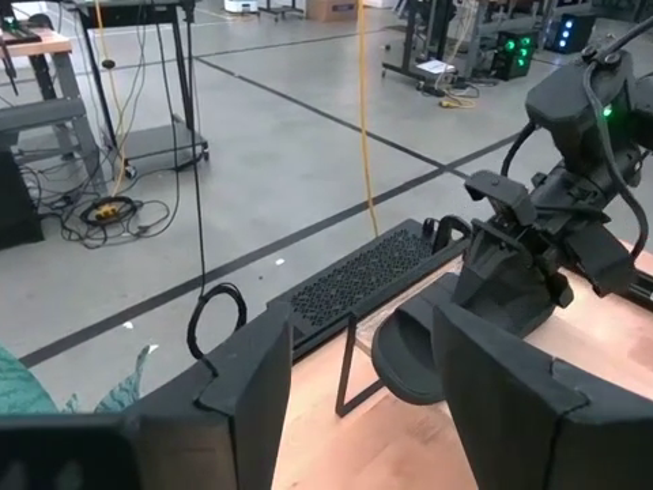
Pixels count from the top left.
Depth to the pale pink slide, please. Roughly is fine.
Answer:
This photo doesn't show any pale pink slide.
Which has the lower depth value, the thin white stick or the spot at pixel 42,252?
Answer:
I can't tell, because I don't see any thin white stick.
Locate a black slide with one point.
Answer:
412,357
